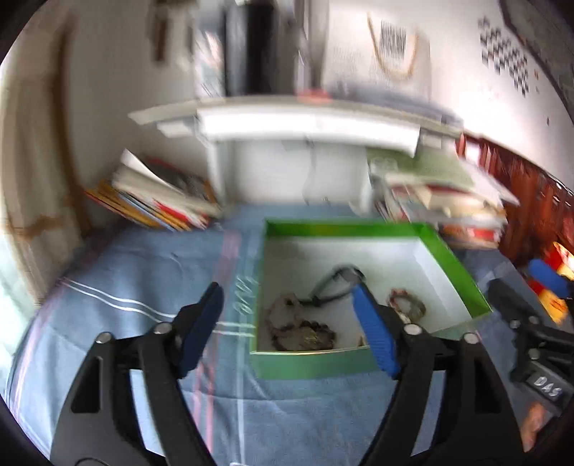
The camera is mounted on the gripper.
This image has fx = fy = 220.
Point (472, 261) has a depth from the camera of 32 centimetres.
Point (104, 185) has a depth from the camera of 36 centimetres.
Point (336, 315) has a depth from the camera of 26 centimetres.
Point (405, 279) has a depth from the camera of 31 centimetres.
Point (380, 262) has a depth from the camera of 35 centimetres.
